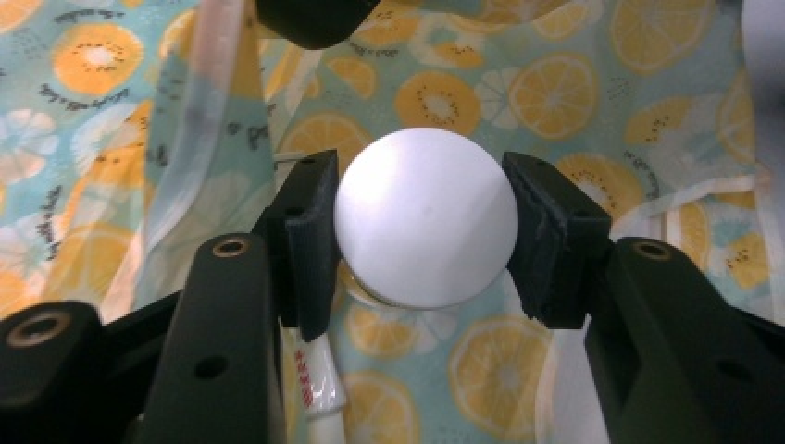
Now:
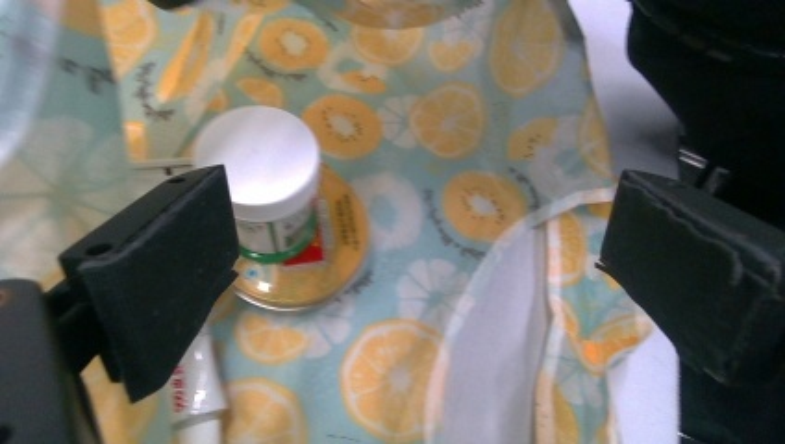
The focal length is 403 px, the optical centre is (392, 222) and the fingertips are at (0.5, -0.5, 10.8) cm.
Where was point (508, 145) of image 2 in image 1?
[626, 127]
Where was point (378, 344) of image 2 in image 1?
[485, 340]
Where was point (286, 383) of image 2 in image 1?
[396, 377]
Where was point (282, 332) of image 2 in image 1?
[390, 326]
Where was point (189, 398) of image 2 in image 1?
[316, 395]
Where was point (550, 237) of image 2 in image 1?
[669, 229]
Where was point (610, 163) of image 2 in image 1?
[754, 147]
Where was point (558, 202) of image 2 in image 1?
[683, 192]
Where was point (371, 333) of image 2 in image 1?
[477, 330]
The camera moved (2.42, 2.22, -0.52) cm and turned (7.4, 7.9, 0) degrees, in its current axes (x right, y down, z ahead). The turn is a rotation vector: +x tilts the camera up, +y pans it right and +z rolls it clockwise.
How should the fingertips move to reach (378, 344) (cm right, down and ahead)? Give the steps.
Same point in image 1: (485, 340)
Lens distortion: small
With the camera's turn undone = (485, 340) rotated by (-7.4, -7.9, 0) degrees = (431, 396)
Disparity in x = 431 - 378 = 53 px
Pixels from centre = 431 - 392 = 39 px
Depth = (focal length · move right - pixels from centre · move ahead) / disparity = (403 · 2.42 - 39 · (-0.52)) / 53 = (975.26 - (-20.28)) / 53 = 995.54 / 53 = 18.8 cm
Right of the camera = (x - centre x) · depth / focal length = (378 - 392) · 18.8 / 403 = -0.7 cm
Down from the camera = (y - centre y) · depth / focal length = (344 - 222) · 18.8 / 403 = 5.7 cm
From the fingertips = (right, down, depth) - fingertips = (-0.7, 5.7, 18.8) - (0.5, -0.5, 10.8) = (-1.2, 6.2, 8.0) cm
Between the fingers? no
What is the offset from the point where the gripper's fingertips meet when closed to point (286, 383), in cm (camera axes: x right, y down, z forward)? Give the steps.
Same point in image 1: (396, 377)
Lens distortion: small
With the camera's turn undone = (396, 377) rotated by (-7.4, -7.9, 0) degrees = (339, 442)
Disparity in y = 442 - 383 = 59 px
Pixels from centre = 442 - 222 = 220 px
Depth = (focal length · move down - pixels from centre · move ahead) / disparity = (403 · 2.22 - 220 · (-0.52)) / 59 = (894.66 - (-114.4)) / 59 = 1009.06 / 59 = 17.1 cm
Right of the camera = (x - centre x) · depth / focal length = (286 - 392) · 17.1 / 403 = -4.5 cm
Down from the camera = (y - centre y) · depth / focal length = (383 - 222) · 17.1 / 403 = 6.8 cm
From the fingertips = (right, down, depth) - fingertips = (-4.5, 6.8, 17.1) - (0.5, -0.5, 10.8) = (-5.0, 7.3, 6.3) cm
Between the fingers? no
